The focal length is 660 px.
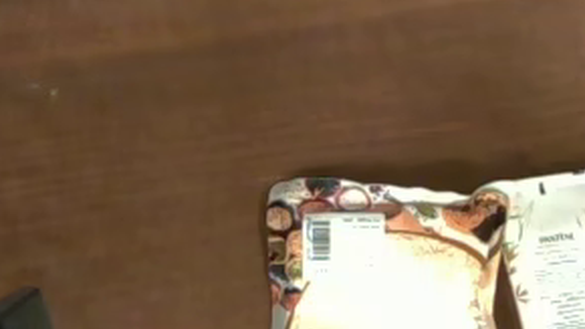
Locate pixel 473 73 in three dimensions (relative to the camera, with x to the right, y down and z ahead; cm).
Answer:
(12.3, -6.1, 43.2)

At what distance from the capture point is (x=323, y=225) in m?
0.399

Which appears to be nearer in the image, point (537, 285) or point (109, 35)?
point (537, 285)

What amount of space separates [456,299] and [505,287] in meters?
0.030

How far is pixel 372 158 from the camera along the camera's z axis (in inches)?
16.84

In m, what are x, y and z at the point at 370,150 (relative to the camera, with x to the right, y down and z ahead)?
(0.052, -0.010, 0.429)

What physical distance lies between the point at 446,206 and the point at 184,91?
0.186 metres

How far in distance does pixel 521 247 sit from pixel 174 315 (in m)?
0.213

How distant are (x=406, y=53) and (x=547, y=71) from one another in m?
0.099

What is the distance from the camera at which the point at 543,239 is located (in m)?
0.383

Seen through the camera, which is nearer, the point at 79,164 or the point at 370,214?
the point at 370,214

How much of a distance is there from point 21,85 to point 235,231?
0.171m

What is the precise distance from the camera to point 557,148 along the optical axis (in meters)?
0.420

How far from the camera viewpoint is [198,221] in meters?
0.429

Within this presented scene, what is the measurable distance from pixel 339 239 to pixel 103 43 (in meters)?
0.206

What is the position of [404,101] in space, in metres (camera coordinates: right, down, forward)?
(0.075, -0.042, 0.432)

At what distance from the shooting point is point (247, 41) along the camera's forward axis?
446 millimetres

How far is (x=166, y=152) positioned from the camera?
438 millimetres

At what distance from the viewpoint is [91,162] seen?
44.0 cm

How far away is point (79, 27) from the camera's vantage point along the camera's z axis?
45.6 cm

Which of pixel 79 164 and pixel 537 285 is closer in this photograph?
pixel 537 285
